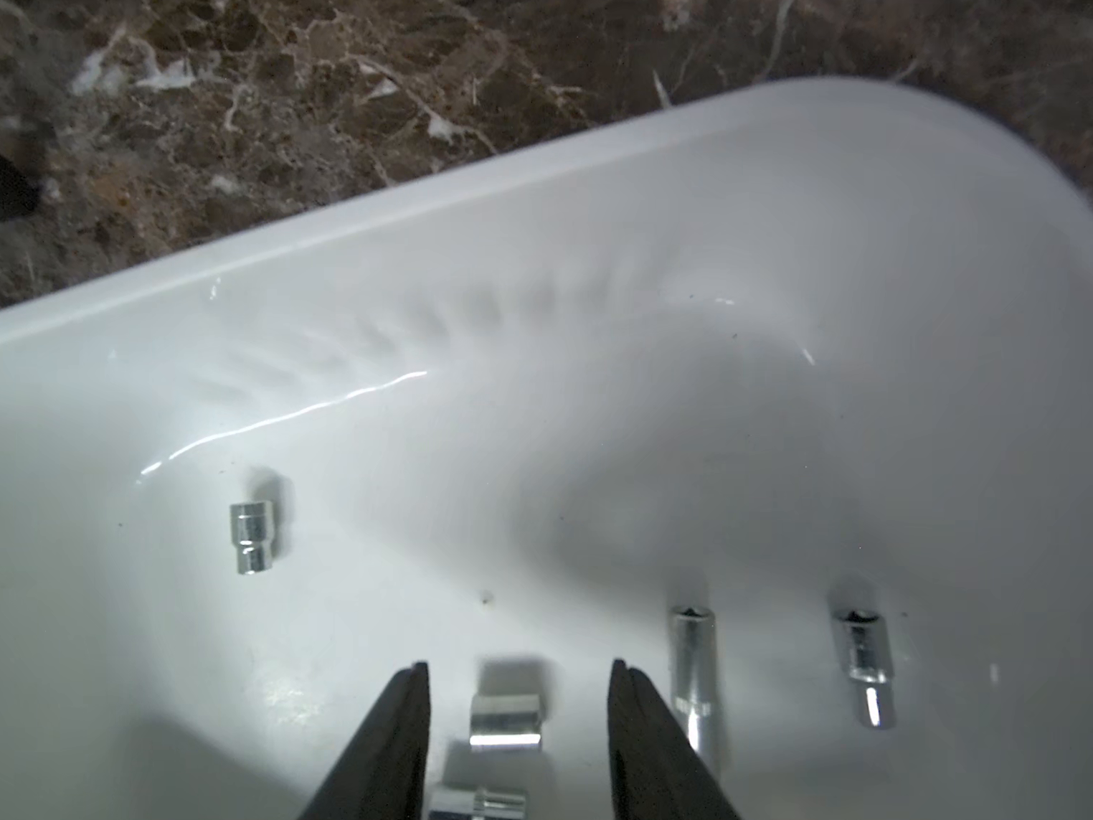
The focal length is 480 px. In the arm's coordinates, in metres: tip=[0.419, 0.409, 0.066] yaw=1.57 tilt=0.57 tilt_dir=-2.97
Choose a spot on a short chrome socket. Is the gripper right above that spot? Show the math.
Short chrome socket: at (505, 722)
Spot straight below the gripper: (532, 617)
Gap right in the picture ~ -0.008 m
Gap up in the picture ~ -0.027 m
Picture right, in the arm's axes = (cos(yaw), sin(yaw)) = (cos(1.57), sin(1.57)) = (0.001, 1.000)
Picture up, in the arm's axes = (-sin(yaw), cos(yaw)) = (-1.000, 0.001)
Move = gap right * picture right + gap up * picture up = -0.008 * (0.001, 1.000) + (-0.027) * (-1.000, 0.001) = (0.027, -0.008) m
New position = tip + move = (0.419, 0.409) + (0.027, -0.008) = (0.446, 0.401) m
Length of the move = sqrt(0.027**2 + (-0.008)**2) = 0.028 m
Lined up (within 0.02 m)? 0.028 >= 0.02, so no
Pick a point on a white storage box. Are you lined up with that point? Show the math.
White storage box: at (500, 267)
Spot straight below the gripper: (532, 617)
Gap right in the picture ~ -0.005 m
Gap up in the picture ~ 0.082 m
Picture right, in the arm's axes = (cos(yaw), sin(yaw)) = (cos(1.57), sin(1.57)) = (0.001, 1.000)
Picture up, in the arm's axes = (-sin(yaw), cos(yaw)) = (-1.000, 0.001)
Move = gap right * picture right + gap up * picture up = -0.005 * (0.001, 1.000) + 0.082 * (-1.000, 0.001) = (-0.082, -0.005) m
New position = tip + move = (0.419, 0.409) + (-0.082, -0.005) = (0.337, 0.404) m
Length of the move = sqrt((-0.082)**2 + (-0.005)**2) = 0.082 m
Lined up (within 0.02 m)? 0.082 >= 0.02, so no
